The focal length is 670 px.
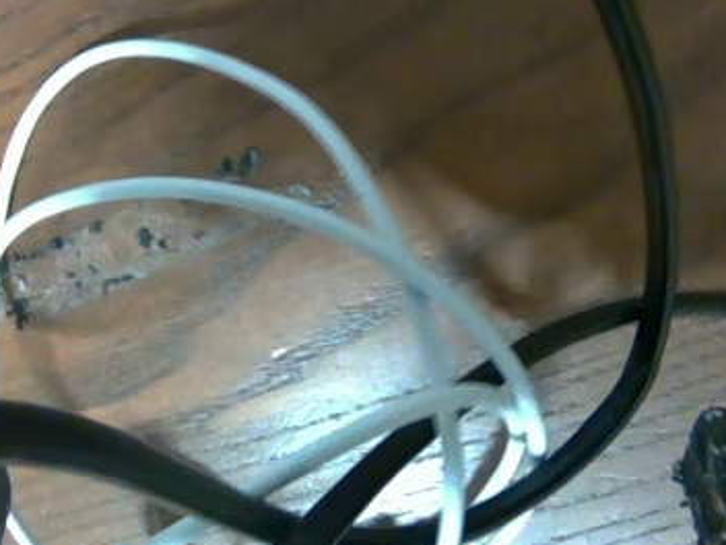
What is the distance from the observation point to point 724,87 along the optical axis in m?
0.114

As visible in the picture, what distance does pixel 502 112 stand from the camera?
0.122 metres

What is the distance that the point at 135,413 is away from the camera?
0.151 metres

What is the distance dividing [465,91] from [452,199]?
0.78 inches

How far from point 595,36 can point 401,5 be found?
0.113ft

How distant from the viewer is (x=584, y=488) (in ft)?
0.444

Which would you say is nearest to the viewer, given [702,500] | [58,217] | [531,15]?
[702,500]

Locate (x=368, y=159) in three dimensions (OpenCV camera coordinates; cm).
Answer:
(0.1, -2.2, 12.8)

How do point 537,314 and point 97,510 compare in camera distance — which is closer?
point 537,314

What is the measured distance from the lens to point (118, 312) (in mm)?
146

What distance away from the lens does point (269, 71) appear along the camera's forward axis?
12.8 centimetres

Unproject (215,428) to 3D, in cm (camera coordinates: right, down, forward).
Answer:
(-3.3, 3.4, 14.8)

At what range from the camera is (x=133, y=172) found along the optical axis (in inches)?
5.42

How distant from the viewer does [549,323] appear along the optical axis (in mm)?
129

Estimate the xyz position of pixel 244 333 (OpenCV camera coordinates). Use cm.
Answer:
(-2.5, 1.3, 14.1)

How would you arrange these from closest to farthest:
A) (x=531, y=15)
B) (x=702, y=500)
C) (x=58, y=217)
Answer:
(x=702, y=500) < (x=531, y=15) < (x=58, y=217)

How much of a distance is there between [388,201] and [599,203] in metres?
0.038

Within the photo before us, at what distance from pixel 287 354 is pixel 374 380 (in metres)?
0.019

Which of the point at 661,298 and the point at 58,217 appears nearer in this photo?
the point at 661,298

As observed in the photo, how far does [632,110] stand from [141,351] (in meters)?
0.110

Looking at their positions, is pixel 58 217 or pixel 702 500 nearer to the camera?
pixel 702 500

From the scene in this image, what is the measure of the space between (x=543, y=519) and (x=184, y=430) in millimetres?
78

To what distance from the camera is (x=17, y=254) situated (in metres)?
0.147
